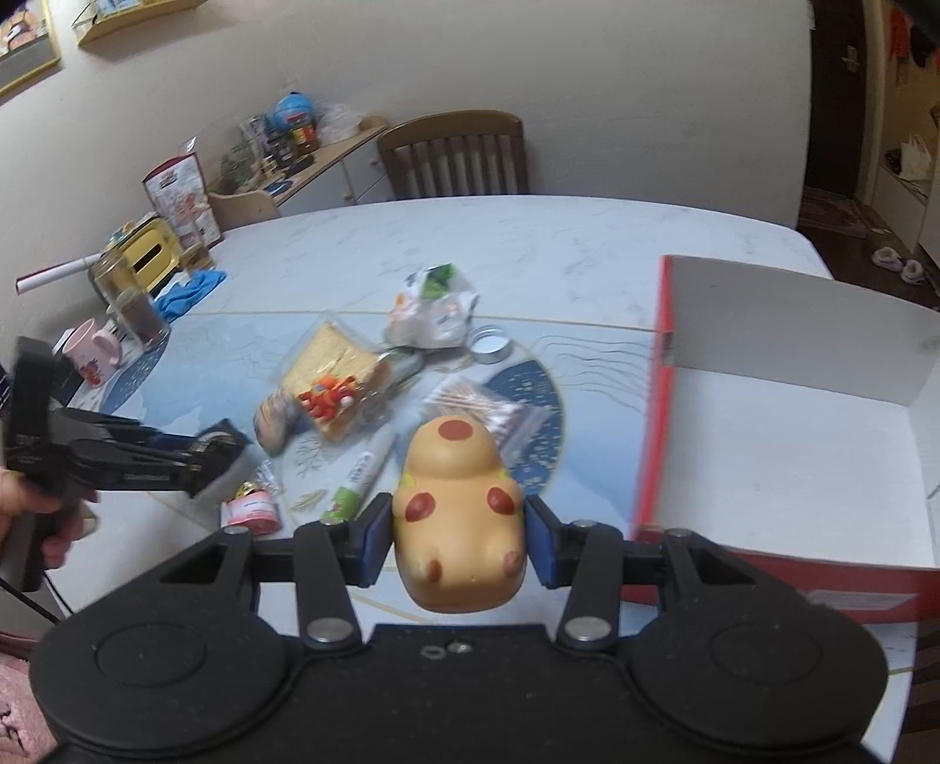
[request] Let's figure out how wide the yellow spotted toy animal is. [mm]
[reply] 39
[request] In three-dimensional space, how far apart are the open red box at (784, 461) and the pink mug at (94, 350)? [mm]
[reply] 904
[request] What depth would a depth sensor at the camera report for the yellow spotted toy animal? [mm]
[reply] 120
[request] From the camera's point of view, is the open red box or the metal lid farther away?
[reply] metal lid
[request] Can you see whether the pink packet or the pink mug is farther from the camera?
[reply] pink mug
